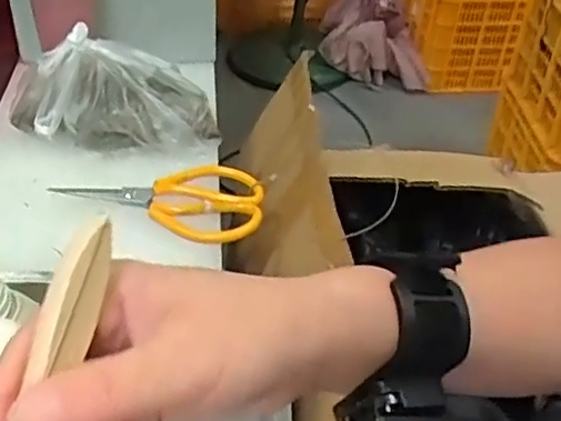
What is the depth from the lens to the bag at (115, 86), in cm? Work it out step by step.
Edges: (23, 74), (219, 132)
True size parallel to the image plane ≈ 20.3 cm
Size in pixels = √((219 − 23)² + (132 − 74)²) = 204 px
Focal length ≈ 690 px
Distance = focal length × true size / size in pixels = 690 × 20.3 / 204 = 68.7 cm
